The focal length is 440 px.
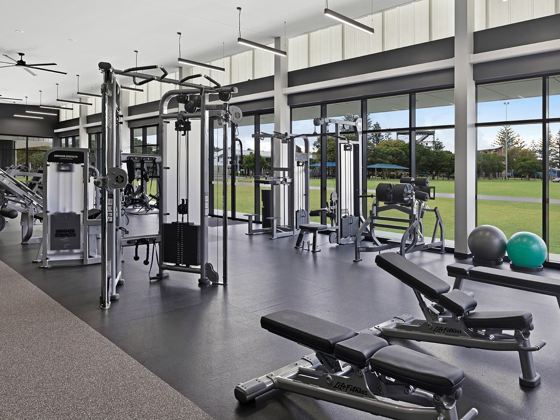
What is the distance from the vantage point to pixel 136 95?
46.8ft

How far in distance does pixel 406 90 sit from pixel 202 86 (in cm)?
367

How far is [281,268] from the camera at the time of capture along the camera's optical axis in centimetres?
557

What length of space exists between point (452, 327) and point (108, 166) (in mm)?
3113

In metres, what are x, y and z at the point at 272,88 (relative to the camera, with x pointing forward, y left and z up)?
(9.34, 0.16, 2.55)

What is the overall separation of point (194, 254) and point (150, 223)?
5.88m

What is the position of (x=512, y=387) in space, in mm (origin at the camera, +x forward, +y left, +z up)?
(2393, -1300, -990)

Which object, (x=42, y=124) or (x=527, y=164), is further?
(x=42, y=124)

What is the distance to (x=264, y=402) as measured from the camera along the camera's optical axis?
234 centimetres

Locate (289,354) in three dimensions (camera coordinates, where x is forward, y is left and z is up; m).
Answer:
(2.92, -0.06, -0.95)

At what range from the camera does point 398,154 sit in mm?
7716

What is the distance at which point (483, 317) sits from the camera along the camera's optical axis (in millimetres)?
2664

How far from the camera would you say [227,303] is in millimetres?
4106

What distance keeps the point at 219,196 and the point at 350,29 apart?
6.27 m

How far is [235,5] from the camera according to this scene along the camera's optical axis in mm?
7172

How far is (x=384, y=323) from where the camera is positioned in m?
3.27

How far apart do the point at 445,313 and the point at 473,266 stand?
2.29 ft

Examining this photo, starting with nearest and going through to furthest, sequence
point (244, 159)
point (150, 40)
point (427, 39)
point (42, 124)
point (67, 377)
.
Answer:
point (67, 377) < point (427, 39) < point (150, 40) < point (244, 159) < point (42, 124)

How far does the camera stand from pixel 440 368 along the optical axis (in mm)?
1879

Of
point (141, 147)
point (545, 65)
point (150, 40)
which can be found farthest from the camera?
point (141, 147)

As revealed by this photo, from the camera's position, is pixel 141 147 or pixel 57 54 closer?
pixel 57 54

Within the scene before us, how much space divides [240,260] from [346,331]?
12.7ft

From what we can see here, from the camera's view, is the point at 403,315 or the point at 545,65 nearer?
the point at 403,315
